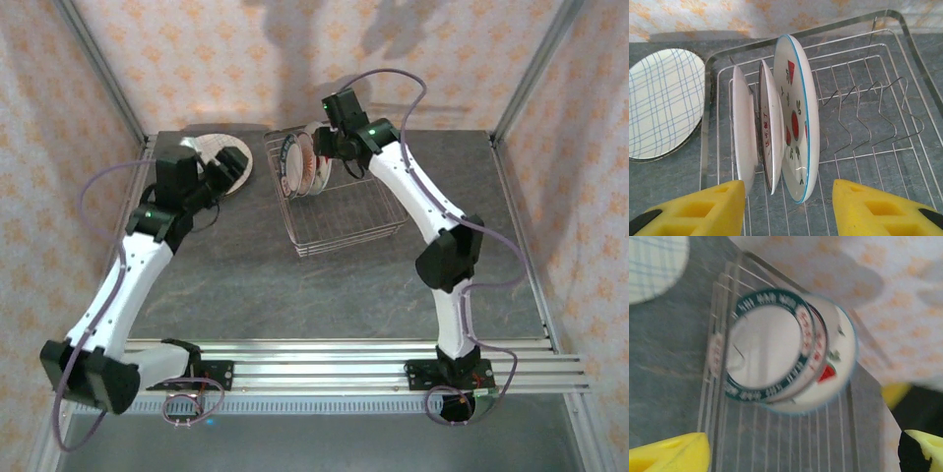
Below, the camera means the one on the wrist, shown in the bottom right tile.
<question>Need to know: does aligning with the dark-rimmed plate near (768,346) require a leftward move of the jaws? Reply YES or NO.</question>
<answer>YES.</answer>
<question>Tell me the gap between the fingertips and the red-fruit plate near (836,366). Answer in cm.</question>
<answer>Roughly 29.6 cm.</answer>
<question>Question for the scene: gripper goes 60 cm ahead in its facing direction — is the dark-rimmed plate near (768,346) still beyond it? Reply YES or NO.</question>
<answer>NO.</answer>
